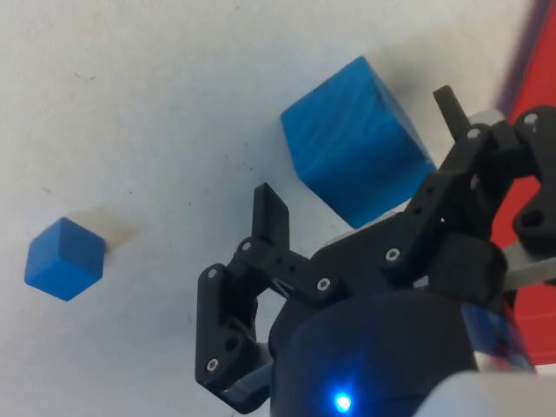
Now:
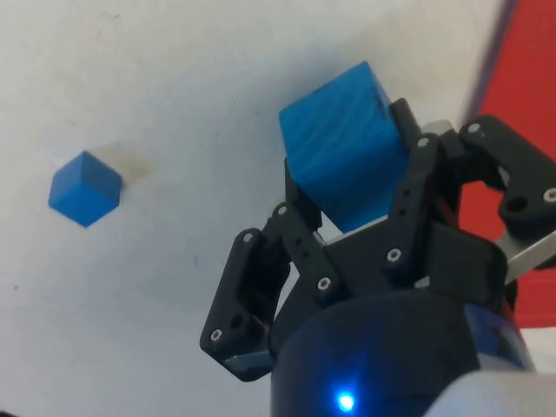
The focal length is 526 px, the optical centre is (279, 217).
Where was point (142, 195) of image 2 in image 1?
[130, 256]
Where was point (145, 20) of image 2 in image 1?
[124, 80]
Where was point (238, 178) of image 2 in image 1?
[234, 233]
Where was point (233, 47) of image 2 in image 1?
[224, 103]
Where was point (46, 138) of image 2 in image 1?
[19, 207]
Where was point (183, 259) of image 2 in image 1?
[177, 316]
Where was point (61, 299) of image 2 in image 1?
[46, 363]
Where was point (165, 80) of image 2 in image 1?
[150, 140]
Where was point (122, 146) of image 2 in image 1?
[104, 210]
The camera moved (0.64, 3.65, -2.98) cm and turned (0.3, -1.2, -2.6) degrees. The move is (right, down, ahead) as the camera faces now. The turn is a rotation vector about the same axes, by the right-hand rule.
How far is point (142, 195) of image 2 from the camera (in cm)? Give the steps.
Same point in image 1: (130, 256)
Lens distortion: small
Corrected for the turn = (130, 256) rotated by (-0.3, 1.2, 2.6) degrees = (140, 252)
Disparity in y = 252 − 195 = 57 px
Pixels from centre = 252 − 217 = 35 px
Depth = (focal length × move down − pixels from centre × move ahead) ÷ disparity = (526 × 3.65 − 35 × (-2.98)) ÷ 57 = (1919.9 − (-104.3)) ÷ 57 = 2024.2 ÷ 57 = 35.5 cm
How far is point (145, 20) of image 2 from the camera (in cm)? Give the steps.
Same point in image 1: (124, 80)
Lens distortion: small
Corrected for the turn = (124, 80) rotated by (-0.3, 1.2, 2.6) degrees = (142, 77)
Disparity in y = 77 − 20 = 57 px
Pixels from centre = 77 − 217 = -140 px
Depth = (focal length × move down − pixels from centre × move ahead) ÷ disparity = (526 × 3.65 − (-140) × (-2.98)) ÷ 57 = (1919.9 − 417.2) ÷ 57 = 1502.7 ÷ 57 = 26.4 cm
